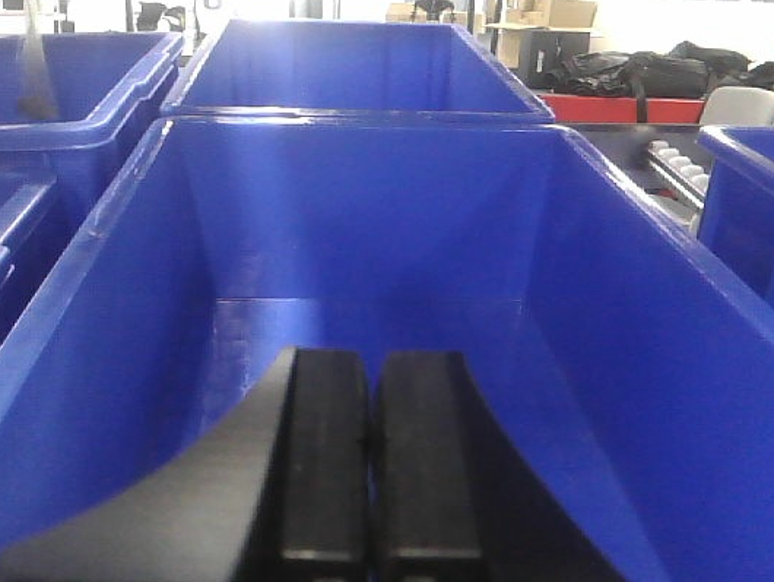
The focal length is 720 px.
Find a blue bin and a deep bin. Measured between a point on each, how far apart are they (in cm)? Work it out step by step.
Blue bin: pixel (272, 69), depth ≈ 101.9 cm
Deep bin: pixel (665, 402), depth ≈ 41.9 cm
Gap across the image ≈ 43.6 cm
Depth gap = 101.9 - 41.9 = 60.0 cm
Distance = √(gap across the image² + depth gap²) = √(43.6² + 60.0²) = 74.2 cm
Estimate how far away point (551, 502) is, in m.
0.080
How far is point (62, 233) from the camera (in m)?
0.488
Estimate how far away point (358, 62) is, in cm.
103.1
